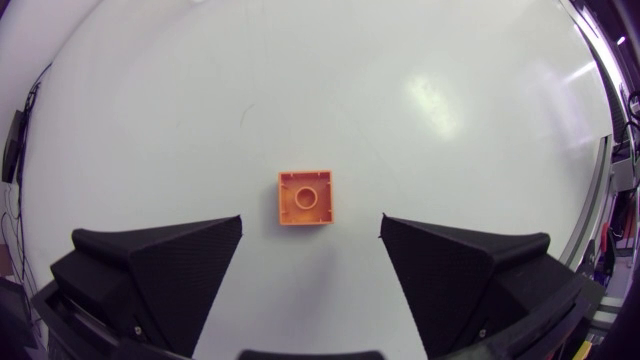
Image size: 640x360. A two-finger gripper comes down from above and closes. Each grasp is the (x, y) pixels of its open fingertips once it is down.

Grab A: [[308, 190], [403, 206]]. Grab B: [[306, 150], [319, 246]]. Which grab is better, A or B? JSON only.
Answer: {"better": "B", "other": "finger_hits_object"}

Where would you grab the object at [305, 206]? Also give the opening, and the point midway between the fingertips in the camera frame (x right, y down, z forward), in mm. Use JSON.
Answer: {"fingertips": [[267, 200], [349, 196]], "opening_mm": 53, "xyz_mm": [-2, 23, 145]}

